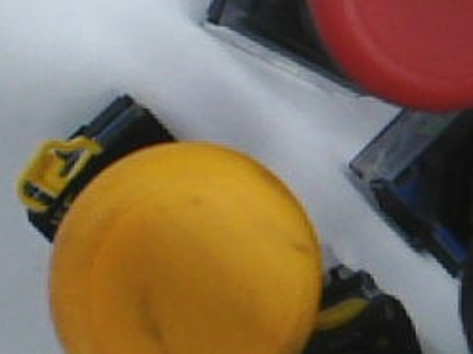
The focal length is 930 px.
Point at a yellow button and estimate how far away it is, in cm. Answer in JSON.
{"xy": [187, 254], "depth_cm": 13.1}
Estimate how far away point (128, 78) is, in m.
0.203
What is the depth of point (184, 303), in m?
0.131
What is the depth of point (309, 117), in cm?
21.0
